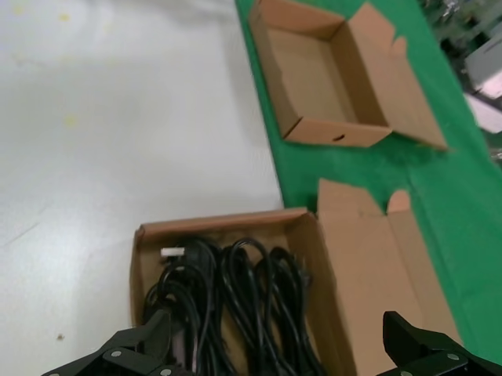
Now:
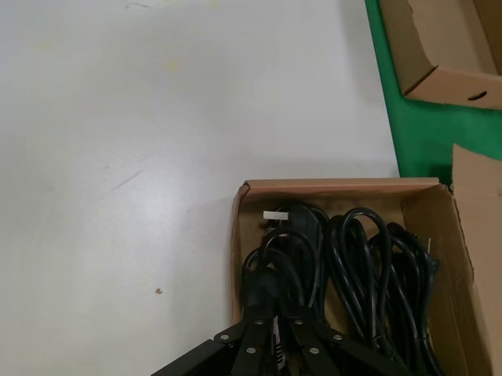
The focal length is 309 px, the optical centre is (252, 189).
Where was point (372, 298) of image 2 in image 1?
[257, 314]
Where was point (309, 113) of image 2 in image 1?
[203, 158]
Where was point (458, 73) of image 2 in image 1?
[319, 122]
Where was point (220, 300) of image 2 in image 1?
hidden
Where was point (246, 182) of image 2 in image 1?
[142, 226]
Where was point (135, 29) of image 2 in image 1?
[29, 85]
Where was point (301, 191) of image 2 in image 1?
[193, 229]
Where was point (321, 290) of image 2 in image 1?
[217, 313]
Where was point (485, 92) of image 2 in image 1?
[344, 134]
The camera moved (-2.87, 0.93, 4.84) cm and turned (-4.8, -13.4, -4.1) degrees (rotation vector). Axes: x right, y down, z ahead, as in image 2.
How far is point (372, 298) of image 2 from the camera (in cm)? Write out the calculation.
Match in image 1: (257, 314)
Lens distortion: small
Corrected for the turn = (257, 314) rotated by (4.8, 13.4, 4.1) degrees = (321, 290)
Disparity in x = 321 - 372 = -51 px
Pixels from centre = 321 - 252 = 69 px
Depth = (focal length × move right - pixels from centre × move ahead) / disparity = (309 × (-2.87) - 69 × 4.84) / (-51) = (-886.83 - 333.96) / (-51) = -1220.79 / (-51) = 23.9 cm
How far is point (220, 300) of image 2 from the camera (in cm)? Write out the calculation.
Match in image 1: hidden, so can't triangulate
Depth by eye ≈ 25.5 cm
